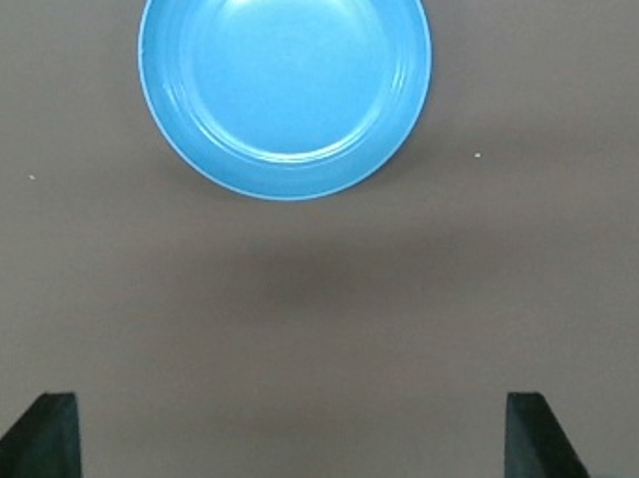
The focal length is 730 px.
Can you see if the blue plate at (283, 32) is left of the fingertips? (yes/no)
Yes
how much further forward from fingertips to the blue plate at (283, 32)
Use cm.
35.0 centimetres
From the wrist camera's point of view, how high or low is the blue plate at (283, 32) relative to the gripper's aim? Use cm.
Up: 10.3 centimetres
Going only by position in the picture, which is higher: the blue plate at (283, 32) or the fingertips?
The blue plate at (283, 32)
